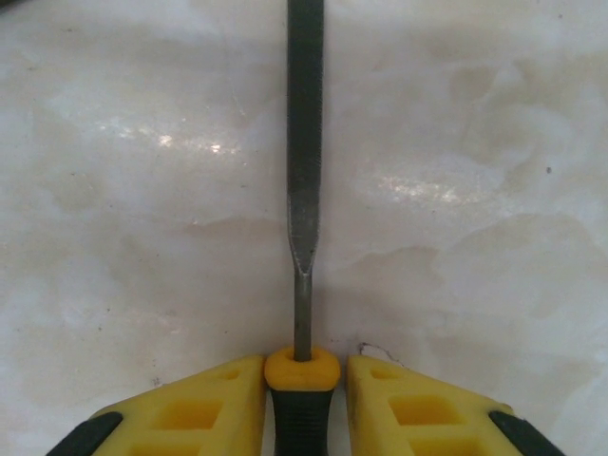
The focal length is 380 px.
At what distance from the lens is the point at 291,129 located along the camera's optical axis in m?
0.079

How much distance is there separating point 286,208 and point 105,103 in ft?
0.145

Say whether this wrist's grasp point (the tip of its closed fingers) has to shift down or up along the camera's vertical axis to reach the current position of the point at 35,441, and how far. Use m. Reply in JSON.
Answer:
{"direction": "down", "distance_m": 0.019}

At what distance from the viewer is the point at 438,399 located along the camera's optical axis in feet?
0.227

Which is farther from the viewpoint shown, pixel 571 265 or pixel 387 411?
pixel 571 265

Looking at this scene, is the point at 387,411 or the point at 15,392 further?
the point at 15,392

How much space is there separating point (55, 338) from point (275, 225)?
0.199 feet

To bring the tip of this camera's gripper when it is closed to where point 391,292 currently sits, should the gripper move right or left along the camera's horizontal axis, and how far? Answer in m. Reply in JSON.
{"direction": "right", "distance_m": 0.020}

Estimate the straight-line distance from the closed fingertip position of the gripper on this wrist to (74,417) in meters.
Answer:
0.060

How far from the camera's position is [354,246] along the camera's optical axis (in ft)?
0.281

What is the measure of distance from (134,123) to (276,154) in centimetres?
3.1

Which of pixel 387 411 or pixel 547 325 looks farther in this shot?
pixel 547 325

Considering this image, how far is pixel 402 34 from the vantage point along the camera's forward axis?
0.250ft

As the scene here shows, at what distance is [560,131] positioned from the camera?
81 mm

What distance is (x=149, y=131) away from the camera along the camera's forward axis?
0.080m

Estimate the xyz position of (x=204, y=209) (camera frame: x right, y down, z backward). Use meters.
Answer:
(-0.022, -0.005, -0.083)

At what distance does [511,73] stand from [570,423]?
89 mm

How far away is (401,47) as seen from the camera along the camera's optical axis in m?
0.077

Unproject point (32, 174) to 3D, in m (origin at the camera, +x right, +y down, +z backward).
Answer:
(-0.060, -0.013, -0.081)

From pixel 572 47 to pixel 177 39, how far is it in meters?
0.082

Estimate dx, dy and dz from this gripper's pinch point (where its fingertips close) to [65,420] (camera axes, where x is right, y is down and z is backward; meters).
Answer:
(-0.062, 0.013, -0.001)

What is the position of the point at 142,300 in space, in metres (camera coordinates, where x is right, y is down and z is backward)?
(-0.038, 0.016, -0.088)

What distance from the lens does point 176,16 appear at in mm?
75

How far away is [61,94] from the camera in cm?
7.8

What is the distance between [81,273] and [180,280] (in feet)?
0.076
